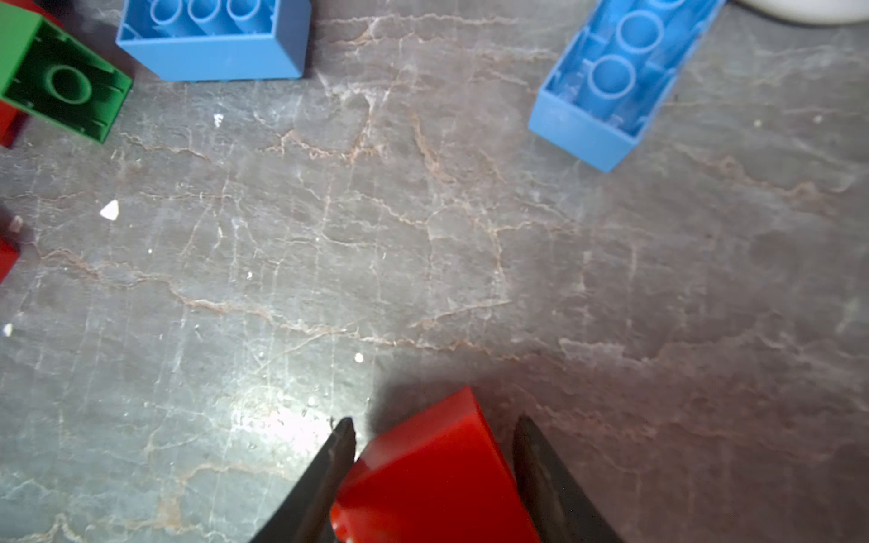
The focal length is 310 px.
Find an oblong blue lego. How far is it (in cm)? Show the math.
Location: (212, 40)
Endpoints: (116, 40), (307, 40)
Apparent size = 307 - 116 = 191 px
Real size ≈ 6.9 cm
Depth = focal length × real size / apparent size = 310 × 6.9 / 191 = 11.2 cm
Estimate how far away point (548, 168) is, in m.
0.11
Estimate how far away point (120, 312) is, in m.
0.12
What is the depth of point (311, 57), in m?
0.13
